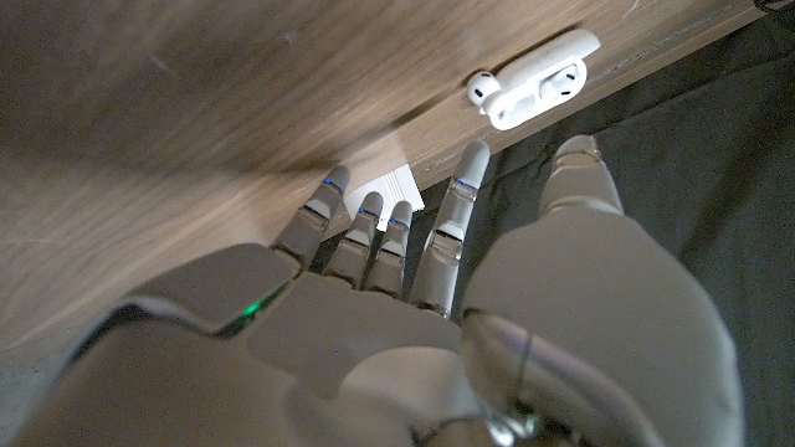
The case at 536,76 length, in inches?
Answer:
around 2.6 inches
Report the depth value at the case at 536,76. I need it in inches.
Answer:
6.1 inches from the camera.
